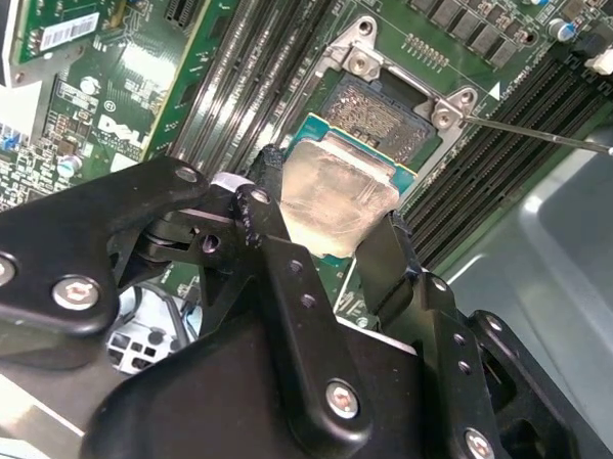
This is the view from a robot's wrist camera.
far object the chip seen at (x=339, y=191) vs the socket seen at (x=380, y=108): socket
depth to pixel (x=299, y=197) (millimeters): 145
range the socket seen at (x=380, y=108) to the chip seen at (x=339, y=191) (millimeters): 61
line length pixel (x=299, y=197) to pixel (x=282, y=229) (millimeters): 43
